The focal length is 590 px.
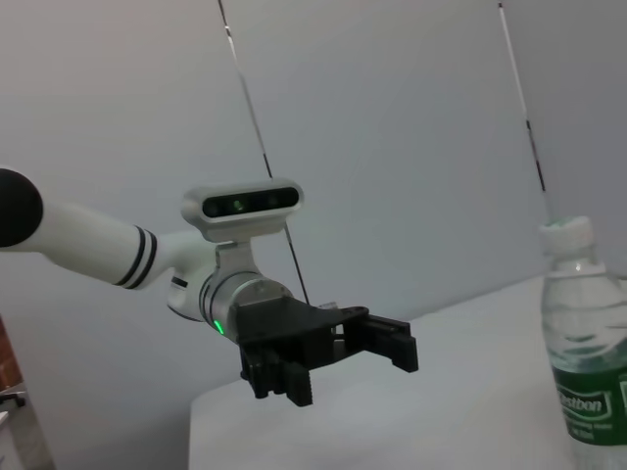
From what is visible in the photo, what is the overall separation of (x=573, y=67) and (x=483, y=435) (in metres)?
0.513

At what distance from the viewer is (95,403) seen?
0.850 metres

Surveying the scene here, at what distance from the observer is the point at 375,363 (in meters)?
0.760

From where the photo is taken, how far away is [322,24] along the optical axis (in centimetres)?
85.7

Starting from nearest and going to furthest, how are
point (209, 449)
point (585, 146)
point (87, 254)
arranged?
point (87, 254)
point (209, 449)
point (585, 146)

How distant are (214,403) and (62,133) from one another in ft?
1.363

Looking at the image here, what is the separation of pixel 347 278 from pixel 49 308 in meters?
0.424

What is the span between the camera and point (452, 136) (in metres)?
0.907

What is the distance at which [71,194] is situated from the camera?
2.671 ft

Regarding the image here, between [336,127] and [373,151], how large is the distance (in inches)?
2.62

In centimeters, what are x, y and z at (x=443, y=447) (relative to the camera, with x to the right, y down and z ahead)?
(10.5, 18.0, 50.7)

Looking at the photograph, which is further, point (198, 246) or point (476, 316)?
point (476, 316)

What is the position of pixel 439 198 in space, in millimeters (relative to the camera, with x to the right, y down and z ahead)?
(184, -59, 914)

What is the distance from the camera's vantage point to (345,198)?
2.920 ft

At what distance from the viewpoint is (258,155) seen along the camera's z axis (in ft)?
2.811

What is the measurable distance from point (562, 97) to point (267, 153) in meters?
0.418

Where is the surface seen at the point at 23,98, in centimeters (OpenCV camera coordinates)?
(-39.3, -18.3, 79.2)

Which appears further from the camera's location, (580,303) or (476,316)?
(476,316)

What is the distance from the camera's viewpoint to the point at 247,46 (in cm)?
84.2

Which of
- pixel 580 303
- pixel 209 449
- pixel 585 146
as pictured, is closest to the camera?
pixel 580 303

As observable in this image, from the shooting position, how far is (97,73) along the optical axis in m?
0.807

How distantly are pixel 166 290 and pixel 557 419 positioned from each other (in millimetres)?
554

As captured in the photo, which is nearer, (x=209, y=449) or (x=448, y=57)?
(x=209, y=449)
